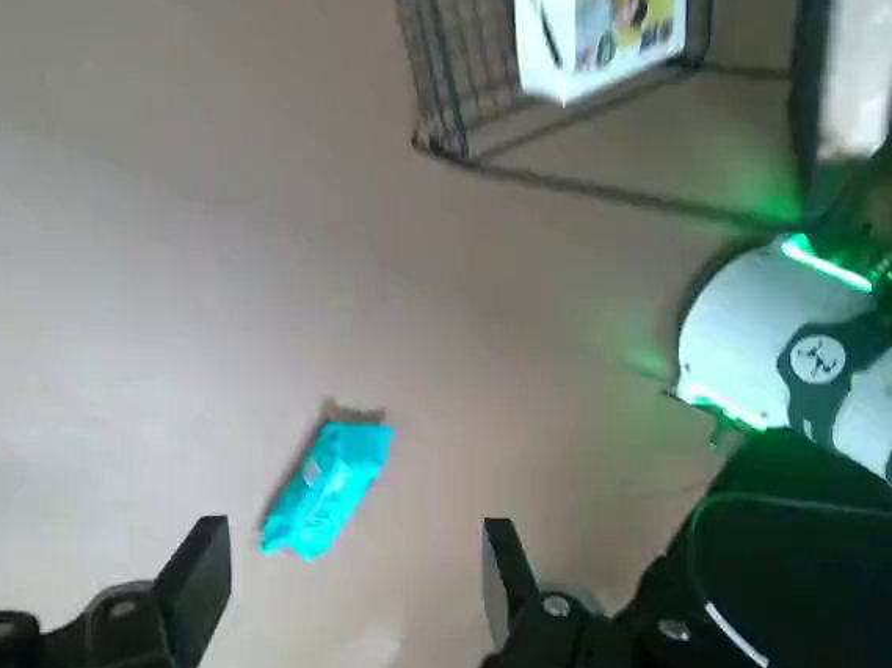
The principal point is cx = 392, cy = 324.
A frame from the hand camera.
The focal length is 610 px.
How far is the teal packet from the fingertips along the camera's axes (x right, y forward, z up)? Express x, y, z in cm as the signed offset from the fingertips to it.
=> [-4.7, 28.2, -7.7]
